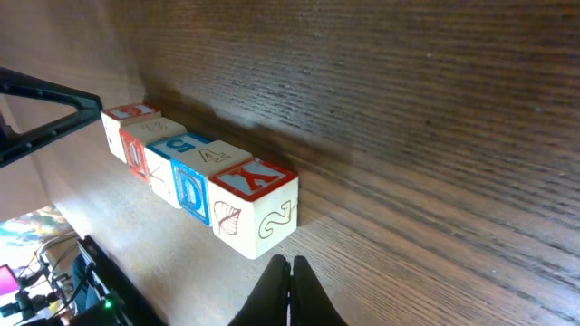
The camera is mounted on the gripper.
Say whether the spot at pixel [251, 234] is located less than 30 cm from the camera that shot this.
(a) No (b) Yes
b
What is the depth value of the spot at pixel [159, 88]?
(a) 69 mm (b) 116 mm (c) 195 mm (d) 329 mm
c
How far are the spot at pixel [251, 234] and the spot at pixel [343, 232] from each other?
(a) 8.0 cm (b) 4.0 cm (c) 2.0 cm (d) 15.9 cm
b
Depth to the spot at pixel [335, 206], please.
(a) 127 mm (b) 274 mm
a
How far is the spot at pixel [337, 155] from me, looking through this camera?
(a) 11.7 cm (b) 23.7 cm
a
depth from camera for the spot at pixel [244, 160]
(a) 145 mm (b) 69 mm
a
